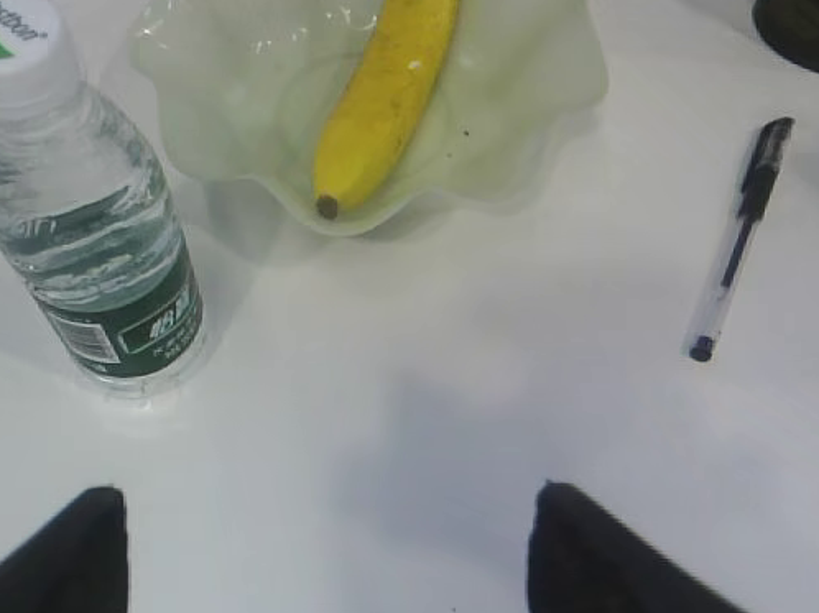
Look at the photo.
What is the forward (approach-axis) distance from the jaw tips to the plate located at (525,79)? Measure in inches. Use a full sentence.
The gripper's remaining advance to be level with the plate located at (525,79) is 12.6 inches.

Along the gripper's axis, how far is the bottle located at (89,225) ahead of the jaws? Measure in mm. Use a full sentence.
For the fingertips to be even with the bottle located at (89,225), the arm must advance 142 millimeters.

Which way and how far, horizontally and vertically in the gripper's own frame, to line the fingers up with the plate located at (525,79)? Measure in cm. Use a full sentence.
The in-plane displacement from the gripper axis to the plate located at (525,79) amounts to 10.1 centimeters to the right and 4.4 centimeters up.

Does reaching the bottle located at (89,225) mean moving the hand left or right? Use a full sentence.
From the hand's current position, the bottle located at (89,225) is to the left.

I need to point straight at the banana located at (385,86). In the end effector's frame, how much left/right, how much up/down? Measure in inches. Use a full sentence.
Aligning the claw with the banana located at (385,86) in the end effector's frame takes 1.2 inches to the right and 1.7 inches up.

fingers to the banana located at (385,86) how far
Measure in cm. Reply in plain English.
Straight-line range from the fingertips to the banana located at (385,86): 30.6 centimeters.

